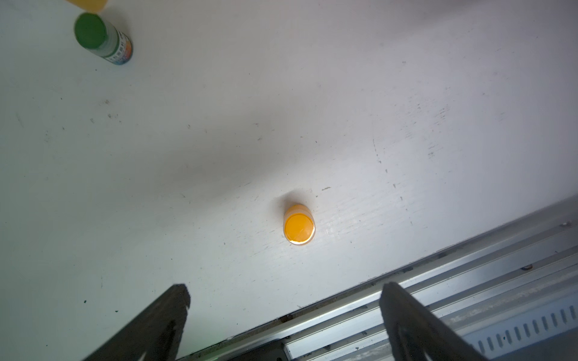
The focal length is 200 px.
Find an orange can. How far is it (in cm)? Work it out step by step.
Location: (298, 224)
Edges: (283, 224), (314, 224)
Size in the image = 314 - 283 = 31 px
Actual size ≈ 3.2 cm
Distance from the camera = focal length * actual size / size in the image = 200 * 3.2 / 31 = 20.6 cm
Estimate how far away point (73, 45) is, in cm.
22.6
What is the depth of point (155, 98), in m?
0.23
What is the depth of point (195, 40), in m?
0.22
